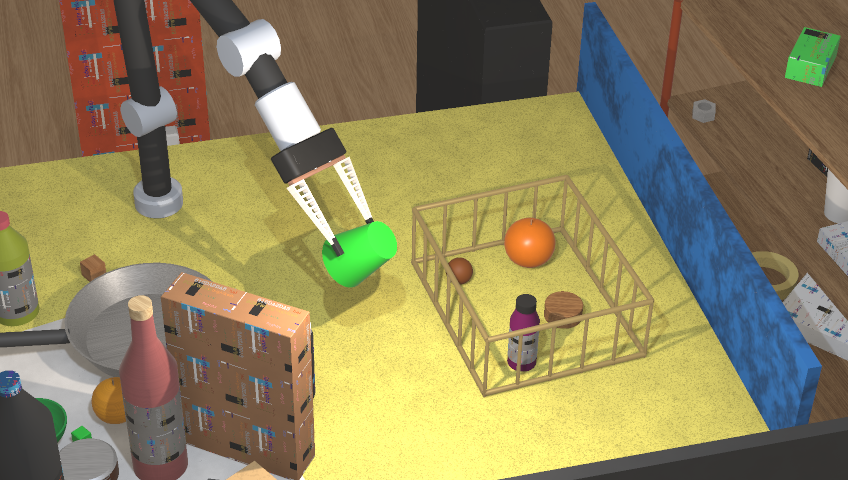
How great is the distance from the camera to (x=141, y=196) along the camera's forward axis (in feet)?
8.72

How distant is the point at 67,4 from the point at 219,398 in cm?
163.7

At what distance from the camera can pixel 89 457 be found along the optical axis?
221.7 centimetres

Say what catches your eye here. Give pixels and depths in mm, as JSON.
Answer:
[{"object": "cup", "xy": [359, 253], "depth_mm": 2220}, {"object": "ball", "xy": [461, 269], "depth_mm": 2528}]

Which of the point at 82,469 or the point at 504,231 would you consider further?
the point at 504,231

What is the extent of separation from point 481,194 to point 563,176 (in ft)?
0.46

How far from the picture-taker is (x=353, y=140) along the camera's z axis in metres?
2.85

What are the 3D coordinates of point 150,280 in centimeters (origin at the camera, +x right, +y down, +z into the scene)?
(-42.4, 6.3, 251.7)

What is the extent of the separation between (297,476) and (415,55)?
8.014 ft

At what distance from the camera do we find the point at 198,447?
7.476 ft

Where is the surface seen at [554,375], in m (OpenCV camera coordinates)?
(0.192, 0.200, 2.391)

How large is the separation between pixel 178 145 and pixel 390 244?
0.72 m

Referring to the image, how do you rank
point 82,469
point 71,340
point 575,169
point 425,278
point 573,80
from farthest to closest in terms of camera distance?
point 573,80, point 575,169, point 425,278, point 71,340, point 82,469

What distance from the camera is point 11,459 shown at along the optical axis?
1.97 metres

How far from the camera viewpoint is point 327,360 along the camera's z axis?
2.42 m

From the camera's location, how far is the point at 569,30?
4627 millimetres

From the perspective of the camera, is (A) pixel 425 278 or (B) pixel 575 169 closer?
(A) pixel 425 278

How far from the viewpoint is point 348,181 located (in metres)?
2.28
